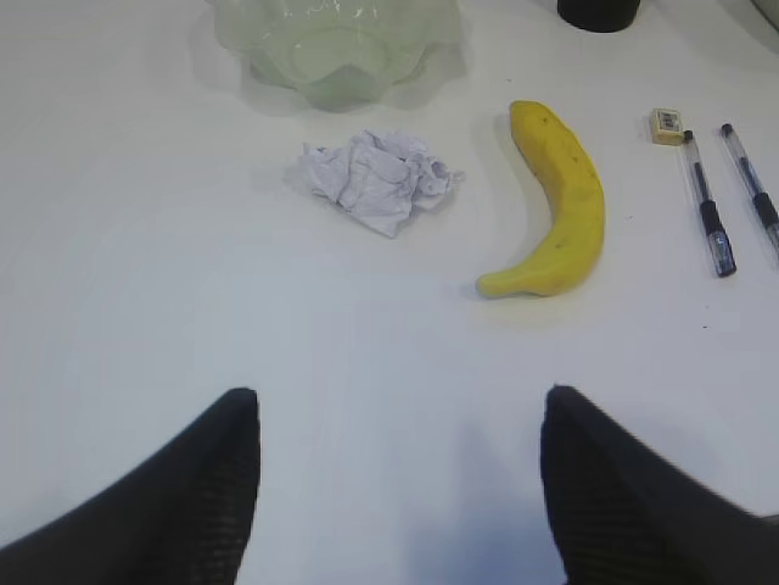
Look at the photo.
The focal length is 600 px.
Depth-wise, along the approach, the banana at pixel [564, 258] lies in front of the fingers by 26.4 centimetres.
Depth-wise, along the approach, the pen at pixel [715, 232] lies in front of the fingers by 32.1 centimetres.
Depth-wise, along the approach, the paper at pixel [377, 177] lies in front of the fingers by 32.4 centimetres.
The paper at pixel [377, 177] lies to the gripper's left.
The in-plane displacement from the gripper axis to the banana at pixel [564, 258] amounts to 10.8 centimetres to the right and 5.8 centimetres down.
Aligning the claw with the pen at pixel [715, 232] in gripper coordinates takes 23.2 centimetres to the right and 5.8 centimetres down.
